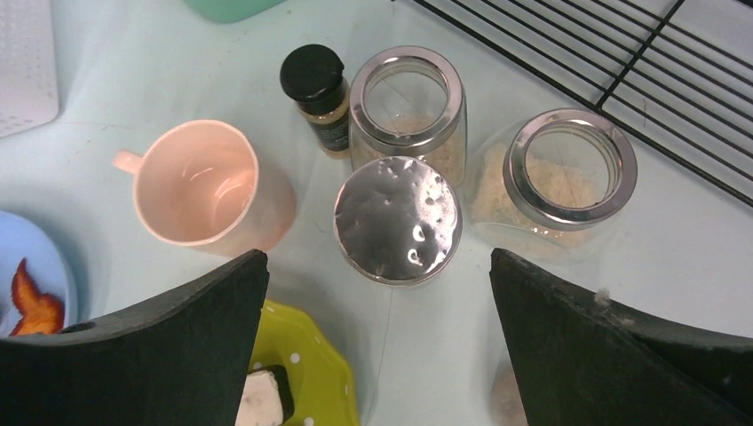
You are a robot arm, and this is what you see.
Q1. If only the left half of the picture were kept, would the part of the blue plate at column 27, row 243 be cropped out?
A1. No

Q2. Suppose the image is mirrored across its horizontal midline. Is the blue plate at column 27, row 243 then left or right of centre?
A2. Left

